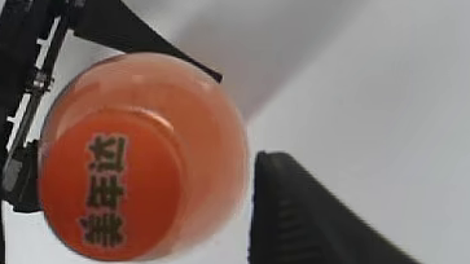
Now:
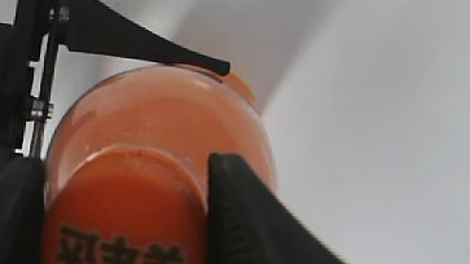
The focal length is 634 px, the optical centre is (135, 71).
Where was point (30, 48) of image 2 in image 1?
[41, 26]
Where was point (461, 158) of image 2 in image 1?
[419, 206]
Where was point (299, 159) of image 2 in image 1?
hidden
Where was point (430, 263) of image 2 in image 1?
out of view
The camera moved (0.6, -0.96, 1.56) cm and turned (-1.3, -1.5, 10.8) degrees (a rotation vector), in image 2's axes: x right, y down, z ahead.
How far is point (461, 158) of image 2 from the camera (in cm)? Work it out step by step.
In image 1: (419, 206)
Lens distortion: small
With the camera's turn undone = (419, 206) rotated by (1.3, 1.5, -10.8) degrees = (457, 135)
Parallax in y = 135 - 158 = -23 px
Pixels from centre = 135 - 71 = 64 px
Depth = (focal length * move down - pixels from centre * move ahead) / parallax = (634 * (-0.96) - 64 * 1.56) / (-23) = (-608.64 - 99.84) / (-23) = -708.48 / (-23) = 30.8 cm
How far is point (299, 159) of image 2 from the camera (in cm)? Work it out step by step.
In image 1: hidden, so can't triangulate
Depth by eye ~ 33.1 cm
